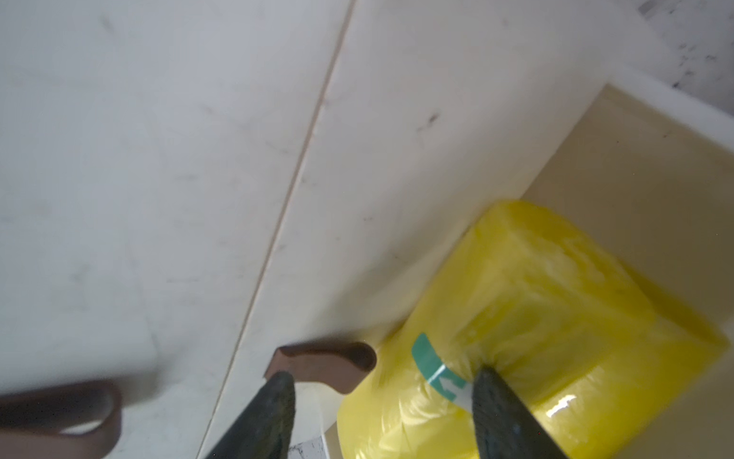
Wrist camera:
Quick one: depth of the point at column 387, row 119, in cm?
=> 6.2 cm
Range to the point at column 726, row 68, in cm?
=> 11.5 cm
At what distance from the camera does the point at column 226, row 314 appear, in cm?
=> 8.4 cm
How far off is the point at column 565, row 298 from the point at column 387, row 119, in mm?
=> 61 mm
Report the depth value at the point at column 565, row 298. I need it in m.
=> 0.080 m
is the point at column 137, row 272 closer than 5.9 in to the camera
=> yes
